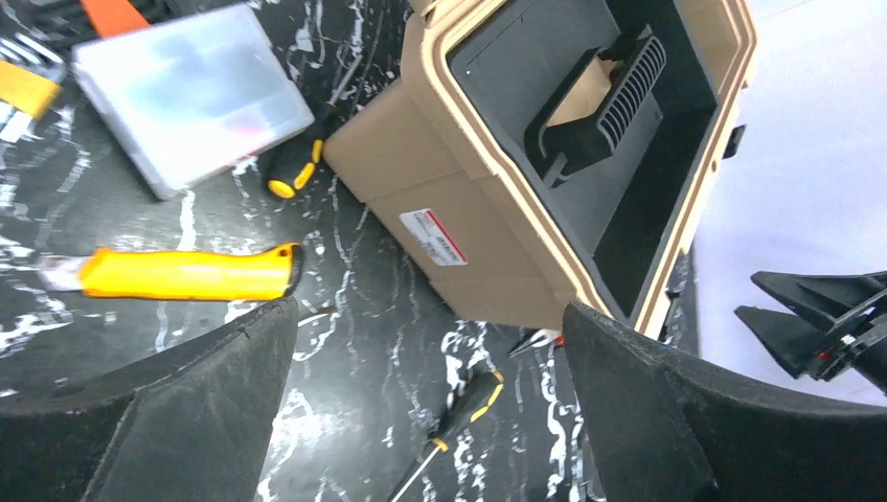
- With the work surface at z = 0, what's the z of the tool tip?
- around 20.7 cm
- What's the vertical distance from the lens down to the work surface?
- around 32.8 cm
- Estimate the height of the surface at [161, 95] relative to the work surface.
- around 4.0 cm
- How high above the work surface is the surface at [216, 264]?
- around 2.0 cm
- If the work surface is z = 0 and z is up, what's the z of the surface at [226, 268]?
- around 2.1 cm
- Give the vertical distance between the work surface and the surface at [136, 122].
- around 4.0 cm
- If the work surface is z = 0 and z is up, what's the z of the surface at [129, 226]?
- around 0.0 cm
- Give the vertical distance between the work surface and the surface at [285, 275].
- around 2.4 cm
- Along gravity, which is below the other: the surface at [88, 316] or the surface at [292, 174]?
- the surface at [88, 316]
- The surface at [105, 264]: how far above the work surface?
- around 1.6 cm
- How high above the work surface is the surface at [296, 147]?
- around 1.9 cm
